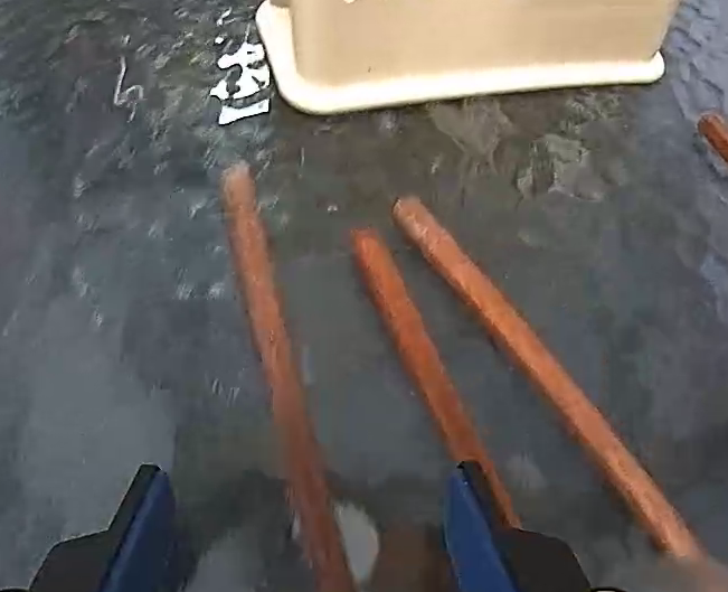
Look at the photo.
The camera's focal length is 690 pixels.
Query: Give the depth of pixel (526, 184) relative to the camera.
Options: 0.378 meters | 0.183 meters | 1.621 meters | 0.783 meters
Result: 0.183 meters
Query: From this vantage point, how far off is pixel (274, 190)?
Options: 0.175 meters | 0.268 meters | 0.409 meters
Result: 0.175 meters
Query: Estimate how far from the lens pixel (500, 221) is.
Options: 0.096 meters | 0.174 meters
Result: 0.174 meters
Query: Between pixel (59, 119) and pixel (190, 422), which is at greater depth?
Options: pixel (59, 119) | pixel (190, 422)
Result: pixel (59, 119)
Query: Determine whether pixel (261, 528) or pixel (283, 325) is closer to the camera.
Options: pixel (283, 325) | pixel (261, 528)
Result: pixel (261, 528)
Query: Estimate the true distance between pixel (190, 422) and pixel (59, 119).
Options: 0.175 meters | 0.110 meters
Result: 0.110 meters
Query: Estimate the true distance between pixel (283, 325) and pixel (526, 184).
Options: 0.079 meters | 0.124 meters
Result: 0.079 meters
